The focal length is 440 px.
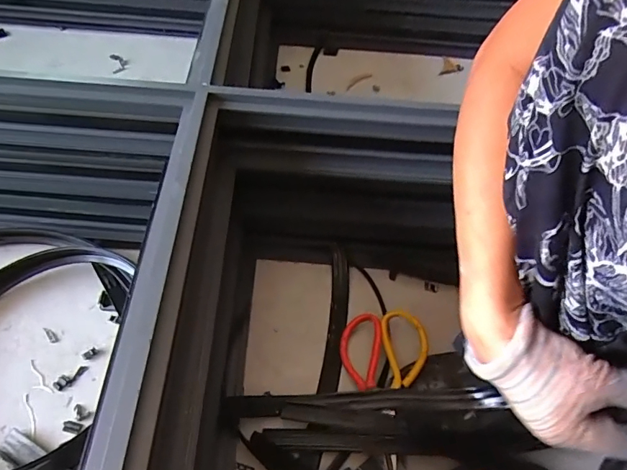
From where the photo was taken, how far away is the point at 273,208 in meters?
0.570

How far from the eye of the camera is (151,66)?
922 millimetres

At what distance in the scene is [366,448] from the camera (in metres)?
0.463

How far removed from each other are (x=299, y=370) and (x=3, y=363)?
1.183ft

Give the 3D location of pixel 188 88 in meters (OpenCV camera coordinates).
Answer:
(-0.135, -0.155, 0.474)

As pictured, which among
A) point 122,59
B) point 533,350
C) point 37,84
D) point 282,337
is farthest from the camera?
point 122,59

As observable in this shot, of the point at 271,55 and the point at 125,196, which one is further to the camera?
the point at 271,55

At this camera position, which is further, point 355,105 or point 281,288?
point 281,288

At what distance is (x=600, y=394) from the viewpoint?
0.324 metres

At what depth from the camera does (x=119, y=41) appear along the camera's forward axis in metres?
0.990

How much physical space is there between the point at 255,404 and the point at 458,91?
2.592 feet

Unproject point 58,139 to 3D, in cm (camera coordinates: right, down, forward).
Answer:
(-29.9, -11.1, 50.0)

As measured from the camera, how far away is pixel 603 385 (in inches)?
12.77

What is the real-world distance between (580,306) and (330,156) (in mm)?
308

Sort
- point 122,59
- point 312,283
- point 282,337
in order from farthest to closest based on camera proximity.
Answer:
point 122,59, point 312,283, point 282,337

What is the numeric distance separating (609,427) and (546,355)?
0.064 m

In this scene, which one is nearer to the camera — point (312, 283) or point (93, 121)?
point (93, 121)

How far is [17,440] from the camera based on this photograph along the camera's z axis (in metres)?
0.426

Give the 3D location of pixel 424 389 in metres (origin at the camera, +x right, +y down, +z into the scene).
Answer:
(0.121, 0.173, 0.497)

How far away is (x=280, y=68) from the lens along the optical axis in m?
0.950

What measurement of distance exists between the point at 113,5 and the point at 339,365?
2.985ft

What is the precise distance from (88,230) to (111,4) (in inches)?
23.95

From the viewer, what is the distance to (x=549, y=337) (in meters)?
0.337
